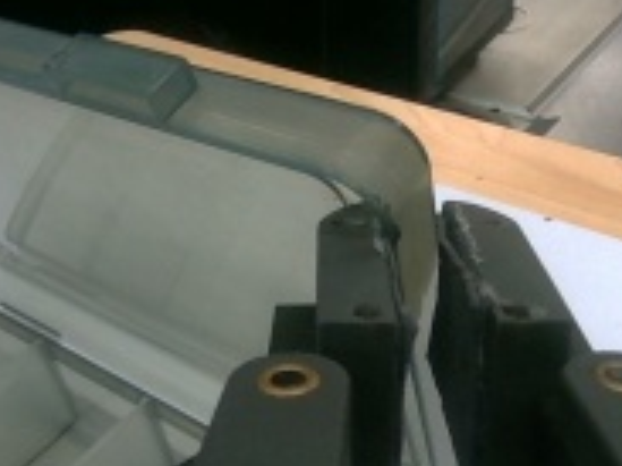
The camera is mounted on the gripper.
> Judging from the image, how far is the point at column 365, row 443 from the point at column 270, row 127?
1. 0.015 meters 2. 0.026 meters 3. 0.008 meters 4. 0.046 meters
4
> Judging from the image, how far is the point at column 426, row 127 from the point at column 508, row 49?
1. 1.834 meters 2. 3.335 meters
1
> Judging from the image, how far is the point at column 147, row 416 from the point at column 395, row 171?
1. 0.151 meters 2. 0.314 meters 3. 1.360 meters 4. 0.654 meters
1
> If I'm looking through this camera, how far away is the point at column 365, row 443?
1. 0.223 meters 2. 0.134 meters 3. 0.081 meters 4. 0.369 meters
3
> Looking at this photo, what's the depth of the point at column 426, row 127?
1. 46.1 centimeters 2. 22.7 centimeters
1
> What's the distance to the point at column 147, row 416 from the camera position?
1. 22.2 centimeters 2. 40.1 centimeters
1
